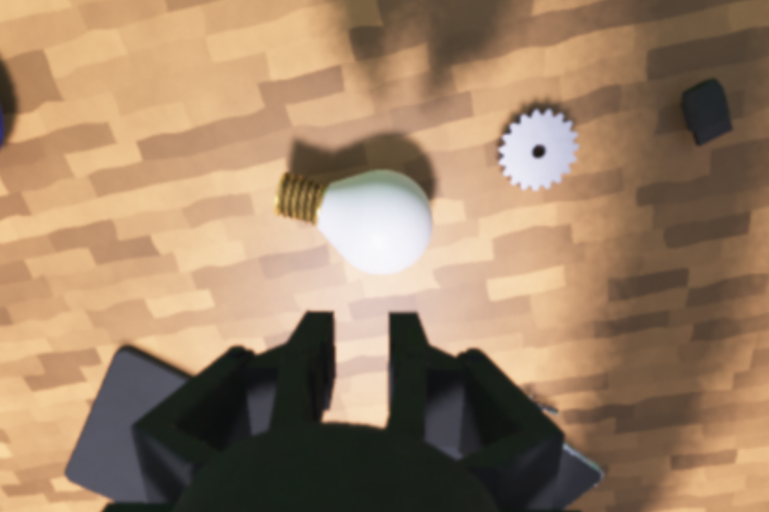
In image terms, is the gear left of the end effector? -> No.
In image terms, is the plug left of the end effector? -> No.
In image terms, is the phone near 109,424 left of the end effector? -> Yes.
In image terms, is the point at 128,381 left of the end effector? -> Yes.
